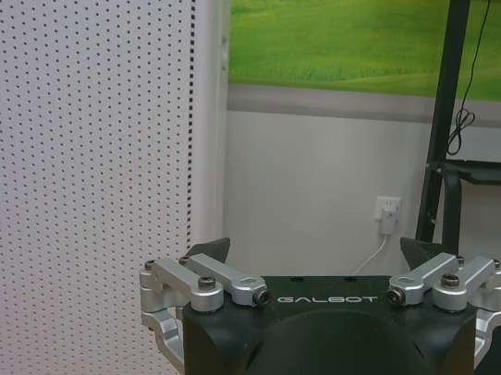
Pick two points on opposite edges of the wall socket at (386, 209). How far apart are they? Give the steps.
True span ~ 8.1 cm
Edge pixels: (375, 209), (399, 209)
Apparent span = 399 - 375 = 24 px
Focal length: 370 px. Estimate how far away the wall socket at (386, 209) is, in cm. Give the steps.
Depth = focal length * true span / apparent span = 370 * 8.1 / 24 = 124.9 cm
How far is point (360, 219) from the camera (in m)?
1.256
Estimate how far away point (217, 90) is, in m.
0.756
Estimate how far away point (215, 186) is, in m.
0.823
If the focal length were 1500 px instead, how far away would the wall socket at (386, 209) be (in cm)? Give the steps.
Depth = focal length * true span / apparent span = 1500 * 8.1 / 24 = 506.2 cm
